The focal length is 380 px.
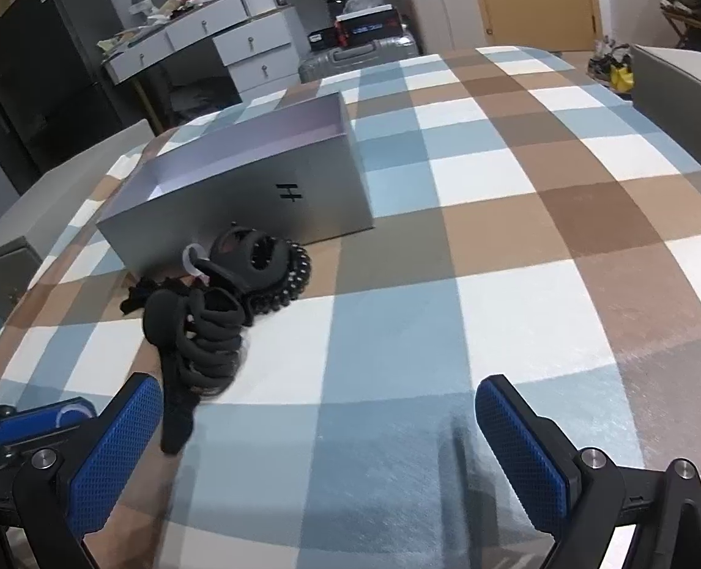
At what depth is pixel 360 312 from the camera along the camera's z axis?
18.6 cm

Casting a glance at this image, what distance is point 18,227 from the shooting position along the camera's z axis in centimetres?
40.7

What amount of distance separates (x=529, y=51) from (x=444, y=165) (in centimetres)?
36.4

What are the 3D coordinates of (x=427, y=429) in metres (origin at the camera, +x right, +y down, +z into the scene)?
(0.030, 0.055, 0.135)

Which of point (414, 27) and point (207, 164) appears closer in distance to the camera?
point (207, 164)

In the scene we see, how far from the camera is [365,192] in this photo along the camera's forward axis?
216 mm

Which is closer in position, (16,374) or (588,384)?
(588,384)

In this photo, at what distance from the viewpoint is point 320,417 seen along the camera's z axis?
150 mm

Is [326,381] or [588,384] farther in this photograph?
[326,381]

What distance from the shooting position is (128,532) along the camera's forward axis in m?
0.122

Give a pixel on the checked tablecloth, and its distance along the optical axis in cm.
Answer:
(556, 241), 18.1 cm

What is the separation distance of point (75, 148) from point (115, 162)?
1802 mm

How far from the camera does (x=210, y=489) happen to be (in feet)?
0.443

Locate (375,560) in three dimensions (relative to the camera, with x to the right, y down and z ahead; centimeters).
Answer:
(1.0, 9.4, 10.3)

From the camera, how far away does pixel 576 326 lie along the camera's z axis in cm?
14.4

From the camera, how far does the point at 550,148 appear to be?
0.243 meters

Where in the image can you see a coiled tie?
[290,280]

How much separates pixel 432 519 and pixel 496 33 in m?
2.272

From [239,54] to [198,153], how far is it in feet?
4.898
